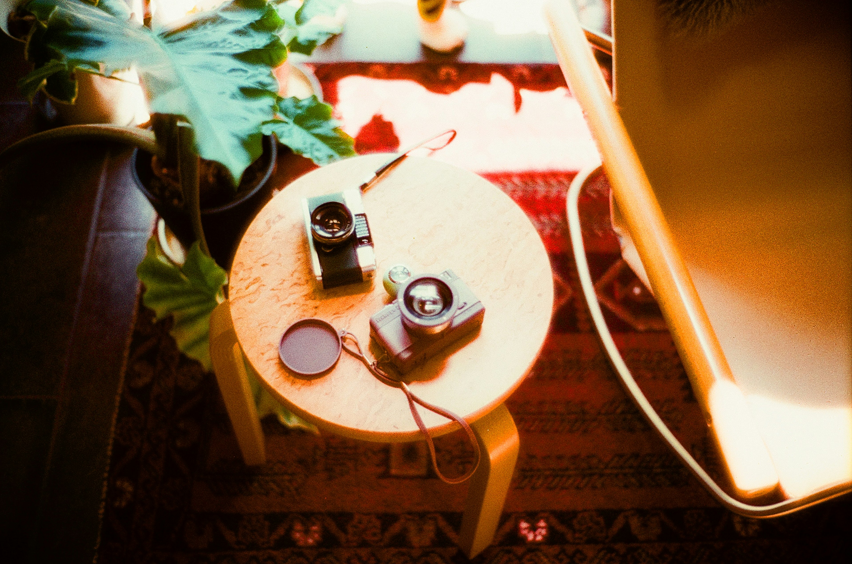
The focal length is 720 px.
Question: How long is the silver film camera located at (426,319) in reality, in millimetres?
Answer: 112 millimetres

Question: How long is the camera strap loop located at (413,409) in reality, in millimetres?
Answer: 206 millimetres

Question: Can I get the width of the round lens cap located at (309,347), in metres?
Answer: 0.069 metres

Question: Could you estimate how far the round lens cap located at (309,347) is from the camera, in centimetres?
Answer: 78.4 centimetres

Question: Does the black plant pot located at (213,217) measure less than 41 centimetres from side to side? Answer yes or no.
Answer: yes

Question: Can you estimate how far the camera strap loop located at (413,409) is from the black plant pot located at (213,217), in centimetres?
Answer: 47.8 centimetres

